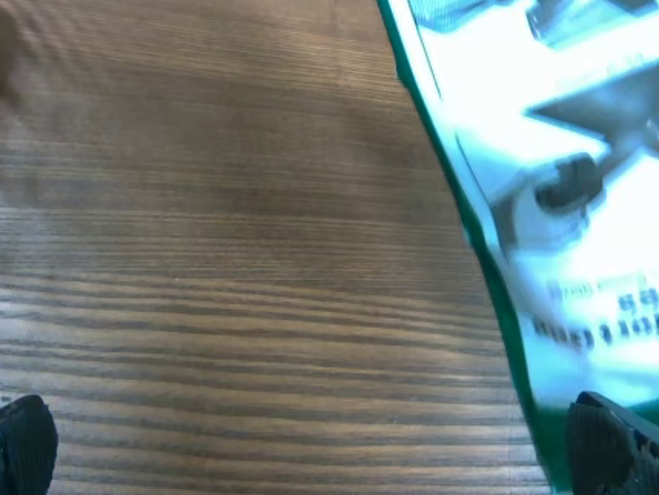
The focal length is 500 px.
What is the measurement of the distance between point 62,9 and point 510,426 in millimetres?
305

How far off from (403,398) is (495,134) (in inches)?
4.75

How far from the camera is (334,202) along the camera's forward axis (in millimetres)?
245

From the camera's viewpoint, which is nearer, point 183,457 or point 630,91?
point 630,91

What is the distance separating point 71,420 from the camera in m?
0.170

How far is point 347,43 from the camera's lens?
30.7 cm

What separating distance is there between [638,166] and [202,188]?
17.3cm

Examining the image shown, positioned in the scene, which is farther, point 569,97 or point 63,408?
point 63,408

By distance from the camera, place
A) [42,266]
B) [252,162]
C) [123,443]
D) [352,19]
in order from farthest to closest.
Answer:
[352,19], [252,162], [42,266], [123,443]

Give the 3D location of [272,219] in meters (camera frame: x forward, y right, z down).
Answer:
(0.231, -0.026, -0.013)

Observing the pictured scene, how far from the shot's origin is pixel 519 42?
0.118m

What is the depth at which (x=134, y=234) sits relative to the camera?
210 millimetres

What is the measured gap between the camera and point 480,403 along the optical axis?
0.212 metres

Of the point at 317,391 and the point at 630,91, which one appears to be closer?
the point at 630,91

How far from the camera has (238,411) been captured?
7.33 inches

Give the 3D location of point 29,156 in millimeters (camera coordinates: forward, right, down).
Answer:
(216, -133, -41)

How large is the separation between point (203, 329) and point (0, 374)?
72mm

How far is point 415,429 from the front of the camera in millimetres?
199

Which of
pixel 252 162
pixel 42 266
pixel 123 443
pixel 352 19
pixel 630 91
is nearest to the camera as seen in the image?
pixel 630 91

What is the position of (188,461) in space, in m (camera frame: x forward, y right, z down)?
(0.174, -0.050, 0.075)

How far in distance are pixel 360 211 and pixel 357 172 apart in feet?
0.077

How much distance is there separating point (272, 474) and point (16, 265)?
0.128m

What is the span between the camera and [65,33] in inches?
10.08
